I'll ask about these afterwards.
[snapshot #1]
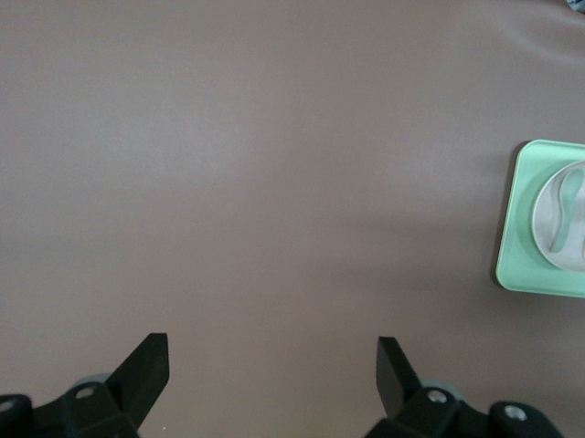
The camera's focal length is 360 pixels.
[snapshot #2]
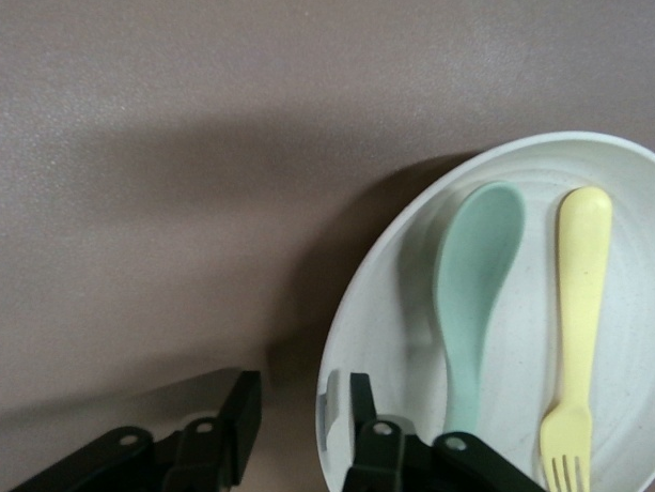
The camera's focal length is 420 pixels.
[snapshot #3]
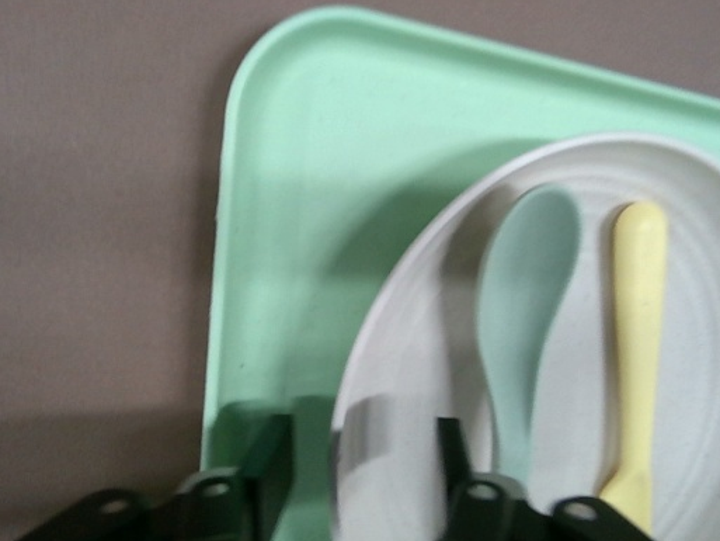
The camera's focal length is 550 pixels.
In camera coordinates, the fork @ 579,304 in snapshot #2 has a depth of 7.4 inches.
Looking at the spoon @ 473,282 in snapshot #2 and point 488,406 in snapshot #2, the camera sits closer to the spoon @ 473,282 in snapshot #2.
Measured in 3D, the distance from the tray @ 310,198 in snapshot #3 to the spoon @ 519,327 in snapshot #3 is 2.8 inches.
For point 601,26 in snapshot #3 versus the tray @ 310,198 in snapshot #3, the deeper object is point 601,26 in snapshot #3.
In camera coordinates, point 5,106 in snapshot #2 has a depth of 4.7 inches.
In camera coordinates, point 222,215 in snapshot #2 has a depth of 5.7 inches.
